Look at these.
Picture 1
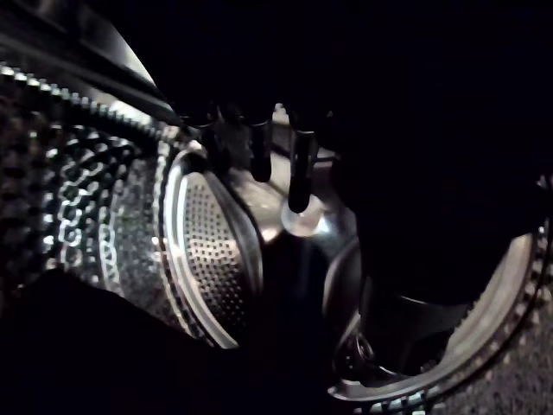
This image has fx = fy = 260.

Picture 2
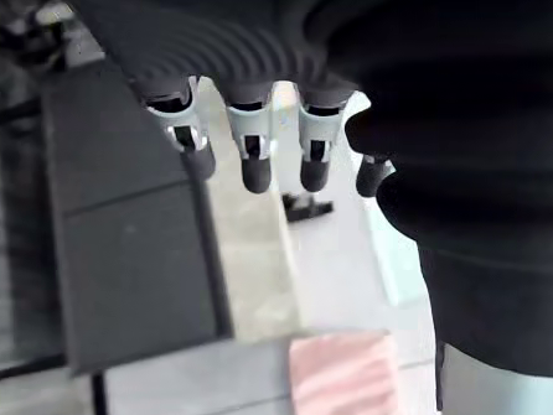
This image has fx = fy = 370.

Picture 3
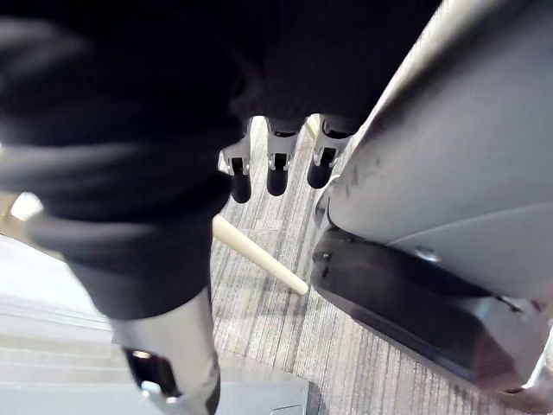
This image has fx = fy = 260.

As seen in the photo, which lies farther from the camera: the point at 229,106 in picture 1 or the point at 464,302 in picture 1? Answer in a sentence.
Of the pair the point at 229,106 in picture 1 and the point at 464,302 in picture 1, the one farther out is the point at 229,106 in picture 1.
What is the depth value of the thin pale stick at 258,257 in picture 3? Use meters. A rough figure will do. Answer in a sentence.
The thin pale stick at 258,257 in picture 3 appears at a camera distance of 0.41 m.
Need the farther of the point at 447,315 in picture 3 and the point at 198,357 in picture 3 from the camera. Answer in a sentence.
From the camera's viewpoint, the farther of the point at 447,315 in picture 3 and the point at 198,357 in picture 3 is the point at 447,315 in picture 3.
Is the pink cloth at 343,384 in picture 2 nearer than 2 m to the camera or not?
Yes
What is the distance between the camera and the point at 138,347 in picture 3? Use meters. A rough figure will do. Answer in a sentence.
From where the picture was taken, the point at 138,347 in picture 3 is about 0.07 m away.
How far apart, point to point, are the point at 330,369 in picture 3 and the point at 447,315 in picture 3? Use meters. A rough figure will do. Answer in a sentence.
The segment joining the point at 330,369 in picture 3 and the point at 447,315 in picture 3 has a length of 0.37 m.
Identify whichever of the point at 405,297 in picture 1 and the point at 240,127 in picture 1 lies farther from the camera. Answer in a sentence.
For the point at 405,297 in picture 1 versus the point at 240,127 in picture 1, the deeper object is the point at 240,127 in picture 1.
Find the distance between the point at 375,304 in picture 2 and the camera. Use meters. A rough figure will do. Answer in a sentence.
Looking through the camera, the point at 375,304 in picture 2 is about 1.18 m away.
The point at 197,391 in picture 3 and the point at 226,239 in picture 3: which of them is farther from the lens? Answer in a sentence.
Between the point at 197,391 in picture 3 and the point at 226,239 in picture 3, the object deeper in the scene is the point at 226,239 in picture 3.
